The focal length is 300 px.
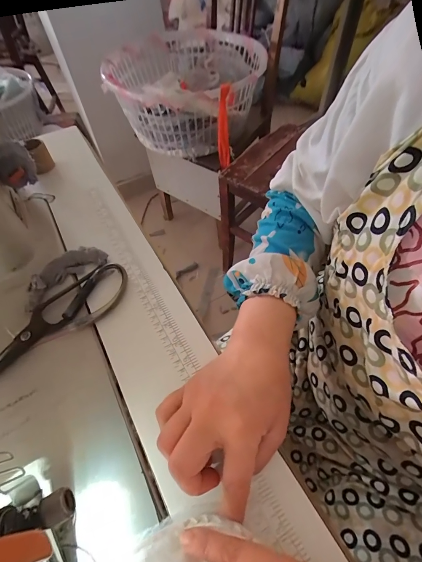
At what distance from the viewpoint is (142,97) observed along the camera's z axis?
0.807 m

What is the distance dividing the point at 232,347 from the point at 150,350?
89mm

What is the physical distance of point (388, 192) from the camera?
225 millimetres

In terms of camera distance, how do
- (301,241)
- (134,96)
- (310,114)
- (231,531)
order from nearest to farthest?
(231,531), (301,241), (134,96), (310,114)

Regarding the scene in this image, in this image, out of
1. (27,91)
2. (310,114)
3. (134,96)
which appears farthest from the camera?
(310,114)

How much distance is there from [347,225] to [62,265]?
321 mm

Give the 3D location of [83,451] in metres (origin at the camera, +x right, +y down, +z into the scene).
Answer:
(-0.110, 0.147, 0.255)

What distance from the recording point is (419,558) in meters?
0.323

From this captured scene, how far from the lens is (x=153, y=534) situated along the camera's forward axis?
0.217 meters

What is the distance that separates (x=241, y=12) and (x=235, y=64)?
0.468 ft

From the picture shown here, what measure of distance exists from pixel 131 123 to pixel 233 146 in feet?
1.085

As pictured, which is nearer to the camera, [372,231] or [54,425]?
[372,231]

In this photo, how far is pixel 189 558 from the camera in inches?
8.08

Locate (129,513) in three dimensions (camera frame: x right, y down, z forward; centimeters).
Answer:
(-6.3, 18.0, 22.9)

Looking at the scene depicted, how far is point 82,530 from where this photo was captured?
225 mm

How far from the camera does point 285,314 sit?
0.281 metres

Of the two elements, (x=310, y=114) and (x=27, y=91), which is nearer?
(x=27, y=91)

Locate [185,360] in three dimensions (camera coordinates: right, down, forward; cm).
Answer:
(-2.6, 8.0, 30.0)

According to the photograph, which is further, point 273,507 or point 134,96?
point 134,96

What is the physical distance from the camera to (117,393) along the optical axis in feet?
0.938

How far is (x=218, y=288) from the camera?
46.75 inches

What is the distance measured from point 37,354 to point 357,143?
1.173 ft

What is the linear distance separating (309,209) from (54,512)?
1.044ft
